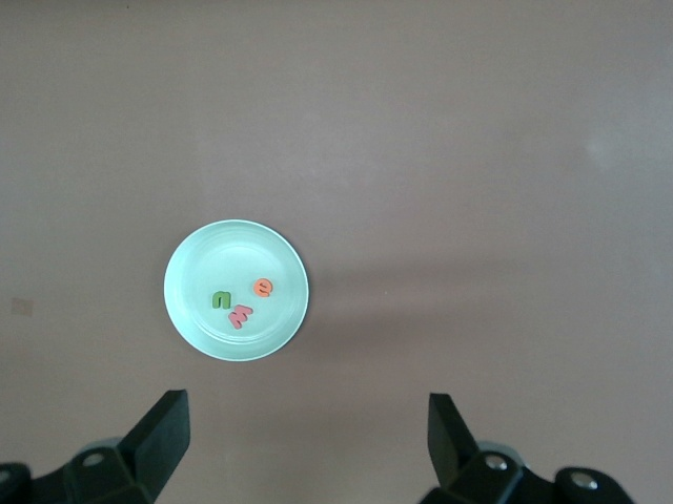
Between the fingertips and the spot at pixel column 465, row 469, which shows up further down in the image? The spot at pixel column 465, row 469.
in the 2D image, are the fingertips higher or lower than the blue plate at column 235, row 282 Lower.
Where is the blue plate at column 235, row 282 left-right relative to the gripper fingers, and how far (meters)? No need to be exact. 0.13 meters left.
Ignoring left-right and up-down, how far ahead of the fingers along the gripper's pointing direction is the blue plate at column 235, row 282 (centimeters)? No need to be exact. 42 centimeters.
